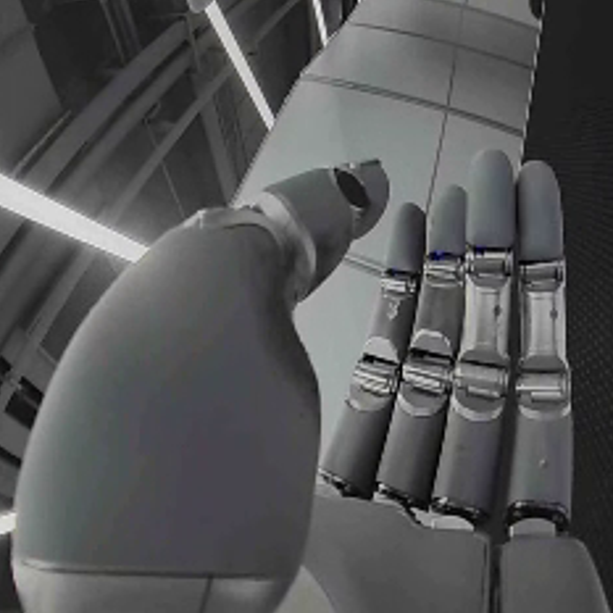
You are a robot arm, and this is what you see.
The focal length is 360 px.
viewer distance to the spot at (382, 143):
1.6 m
depth at the spot at (480, 127):
1.5 m
the spot at (603, 322) range from camera:
0.3 m
the spot at (430, 169) range from camera:
1.5 m
the spot at (74, 138) camera depth:
1.6 m
camera-to-spot at (146, 96) distance:
1.9 m
measured depth of the spot at (77, 253):
1.8 m
spatial distance the spot at (480, 127) to the spot at (430, 169):
0.4 m
